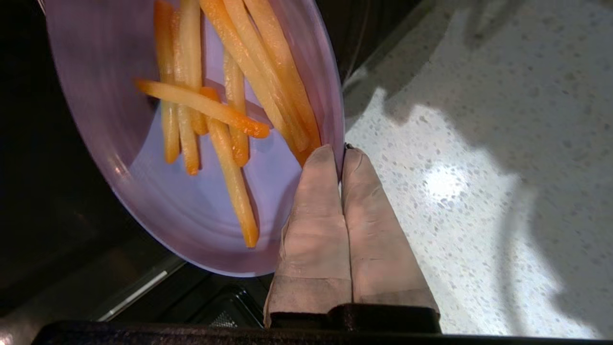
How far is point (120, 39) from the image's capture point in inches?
6.56

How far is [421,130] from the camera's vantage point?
183 mm

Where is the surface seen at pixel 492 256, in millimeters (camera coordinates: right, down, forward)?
(117, 53, 194)

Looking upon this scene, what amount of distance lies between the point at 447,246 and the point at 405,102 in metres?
0.103

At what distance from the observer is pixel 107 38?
16.4cm

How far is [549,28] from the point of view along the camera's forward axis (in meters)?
0.131

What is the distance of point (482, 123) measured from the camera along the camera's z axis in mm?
162

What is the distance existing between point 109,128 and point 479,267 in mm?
249

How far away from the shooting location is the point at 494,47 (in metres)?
0.145

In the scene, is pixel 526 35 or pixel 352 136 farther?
pixel 352 136

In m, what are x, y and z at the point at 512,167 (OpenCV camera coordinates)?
(0.110, -0.003, 0.164)

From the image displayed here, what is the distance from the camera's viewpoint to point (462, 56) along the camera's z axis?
0.507 ft

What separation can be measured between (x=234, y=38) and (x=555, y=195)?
17.7cm

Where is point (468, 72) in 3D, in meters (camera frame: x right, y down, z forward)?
(0.082, -0.051, 0.156)

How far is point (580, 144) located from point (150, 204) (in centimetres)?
23.3

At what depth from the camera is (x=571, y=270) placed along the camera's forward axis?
0.172 m

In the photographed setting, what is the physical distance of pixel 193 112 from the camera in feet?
0.557

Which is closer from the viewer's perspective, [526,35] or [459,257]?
[526,35]

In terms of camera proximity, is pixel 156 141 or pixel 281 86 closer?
pixel 281 86

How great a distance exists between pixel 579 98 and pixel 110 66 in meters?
0.236

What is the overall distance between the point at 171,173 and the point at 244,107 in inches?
2.84
